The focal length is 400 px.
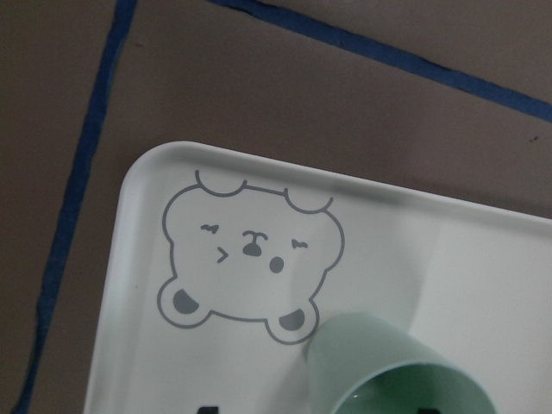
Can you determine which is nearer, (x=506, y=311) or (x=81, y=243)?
(x=81, y=243)

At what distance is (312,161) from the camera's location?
0.22m

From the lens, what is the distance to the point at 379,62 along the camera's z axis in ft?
0.73

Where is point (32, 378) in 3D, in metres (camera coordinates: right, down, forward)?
(-0.136, 0.096, 0.221)

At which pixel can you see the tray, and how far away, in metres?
[415, 250], 0.235 metres

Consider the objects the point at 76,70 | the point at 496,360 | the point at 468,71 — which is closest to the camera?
the point at 76,70

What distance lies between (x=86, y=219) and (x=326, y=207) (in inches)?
5.17

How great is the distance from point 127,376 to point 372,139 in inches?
7.57

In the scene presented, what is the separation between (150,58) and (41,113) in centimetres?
6.3

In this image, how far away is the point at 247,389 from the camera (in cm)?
23.4

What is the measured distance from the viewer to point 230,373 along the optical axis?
0.760 ft

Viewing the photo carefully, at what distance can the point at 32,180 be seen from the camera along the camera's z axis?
0.21 meters

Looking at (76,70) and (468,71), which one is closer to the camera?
(76,70)

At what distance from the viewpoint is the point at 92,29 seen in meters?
0.20

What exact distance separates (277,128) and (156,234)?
0.288 feet

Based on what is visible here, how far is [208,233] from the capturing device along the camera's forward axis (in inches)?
8.71

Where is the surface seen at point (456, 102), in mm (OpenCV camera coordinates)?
(103, -59, 229)

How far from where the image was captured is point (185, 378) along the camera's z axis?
22.9 centimetres
